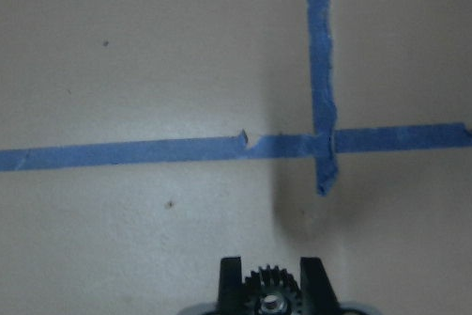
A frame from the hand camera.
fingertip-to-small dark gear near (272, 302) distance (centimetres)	1
